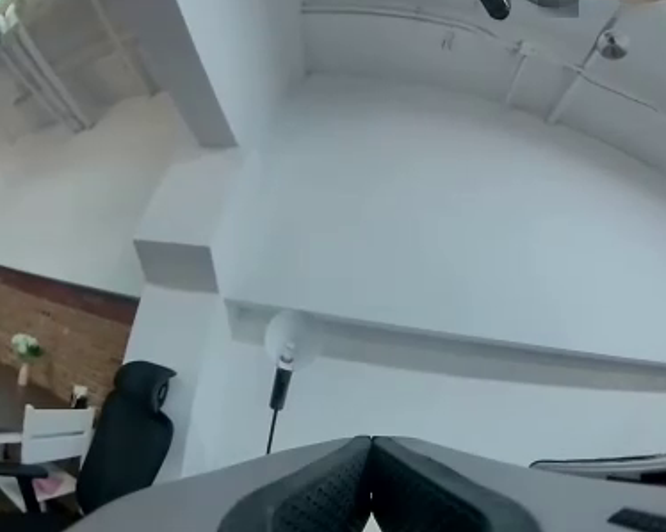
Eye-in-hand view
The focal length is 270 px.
Q: distance between point (442, 289) and point (259, 77), in m? Return JSON.
=> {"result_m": 1.327}
From the camera, how far is point (421, 152), in m? Return JSON.
=> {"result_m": 1.313}
From this vantage point, how far off is point (554, 427), in m? Return JSON.
=> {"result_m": 0.813}
